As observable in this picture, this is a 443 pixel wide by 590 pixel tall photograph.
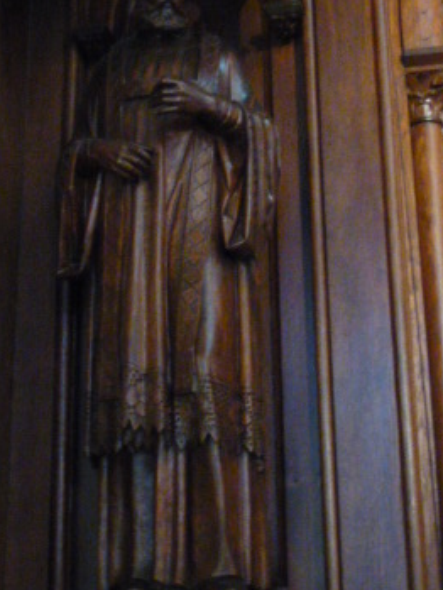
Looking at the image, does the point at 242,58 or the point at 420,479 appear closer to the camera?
the point at 420,479

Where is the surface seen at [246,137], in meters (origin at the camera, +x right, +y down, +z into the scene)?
(0.06, -0.36, 2.83)

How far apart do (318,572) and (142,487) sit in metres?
0.42

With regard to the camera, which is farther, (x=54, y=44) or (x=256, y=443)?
(x=54, y=44)

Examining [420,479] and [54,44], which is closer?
[420,479]

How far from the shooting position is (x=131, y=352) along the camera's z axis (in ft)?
8.85

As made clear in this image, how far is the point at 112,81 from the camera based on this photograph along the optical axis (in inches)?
118

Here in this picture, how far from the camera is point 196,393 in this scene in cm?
267

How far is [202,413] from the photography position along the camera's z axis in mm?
2653

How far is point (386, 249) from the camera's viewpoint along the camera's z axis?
2.81m

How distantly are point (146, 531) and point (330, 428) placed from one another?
449 millimetres

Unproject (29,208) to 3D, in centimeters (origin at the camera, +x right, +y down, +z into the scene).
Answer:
(-48, -21, 309)

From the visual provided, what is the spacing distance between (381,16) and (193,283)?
812 millimetres

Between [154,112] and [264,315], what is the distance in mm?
531

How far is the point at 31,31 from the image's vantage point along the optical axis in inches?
128

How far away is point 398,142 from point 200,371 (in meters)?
0.73

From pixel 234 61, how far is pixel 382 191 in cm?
49

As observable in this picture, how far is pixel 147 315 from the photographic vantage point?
8.95 ft

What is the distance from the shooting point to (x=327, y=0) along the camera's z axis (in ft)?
9.91

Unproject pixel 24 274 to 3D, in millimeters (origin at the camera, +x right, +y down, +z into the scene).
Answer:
(-480, -49, 3041)

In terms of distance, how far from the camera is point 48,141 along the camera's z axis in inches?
124
